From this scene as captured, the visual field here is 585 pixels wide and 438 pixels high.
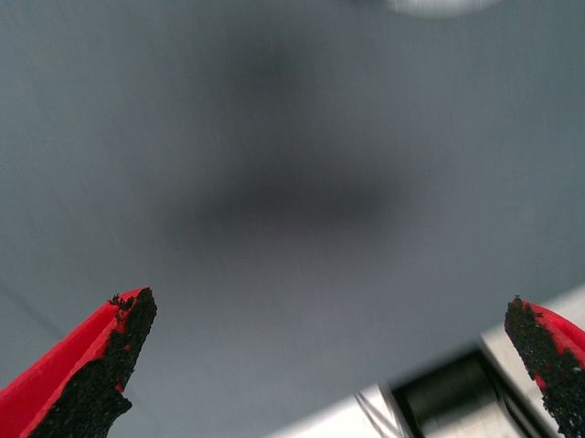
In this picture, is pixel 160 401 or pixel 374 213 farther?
pixel 160 401

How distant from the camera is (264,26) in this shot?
0.14 metres

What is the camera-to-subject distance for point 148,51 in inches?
5.41

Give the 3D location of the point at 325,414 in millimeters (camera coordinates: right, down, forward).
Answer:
(22, 151, 280)

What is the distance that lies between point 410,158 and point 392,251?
0.06m

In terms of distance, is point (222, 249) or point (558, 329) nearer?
point (558, 329)

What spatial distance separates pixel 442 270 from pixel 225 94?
0.572 ft

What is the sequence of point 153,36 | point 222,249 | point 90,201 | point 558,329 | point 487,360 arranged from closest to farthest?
point 558,329 → point 153,36 → point 90,201 → point 222,249 → point 487,360

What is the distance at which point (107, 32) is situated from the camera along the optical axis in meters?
0.13

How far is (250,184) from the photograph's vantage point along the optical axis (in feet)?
0.57

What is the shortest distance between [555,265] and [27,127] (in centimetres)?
32.7

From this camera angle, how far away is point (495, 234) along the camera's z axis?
9.09 inches

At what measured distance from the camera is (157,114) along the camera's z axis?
149 millimetres

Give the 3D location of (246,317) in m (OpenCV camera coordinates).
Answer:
(-0.031, 0.056, 0.214)

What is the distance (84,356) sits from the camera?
69 mm

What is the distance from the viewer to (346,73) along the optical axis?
0.16m

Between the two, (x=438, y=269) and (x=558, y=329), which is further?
(x=438, y=269)

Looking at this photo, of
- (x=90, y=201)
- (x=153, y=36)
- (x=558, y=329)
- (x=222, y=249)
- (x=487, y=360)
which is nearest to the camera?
(x=558, y=329)

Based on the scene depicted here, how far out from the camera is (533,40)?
17.4cm

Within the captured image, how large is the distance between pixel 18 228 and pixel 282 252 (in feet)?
0.41

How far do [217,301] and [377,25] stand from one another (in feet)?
0.53

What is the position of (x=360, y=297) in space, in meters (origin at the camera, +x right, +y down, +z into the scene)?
(0.040, 0.048, 0.229)

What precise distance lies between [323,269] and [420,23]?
0.13 metres
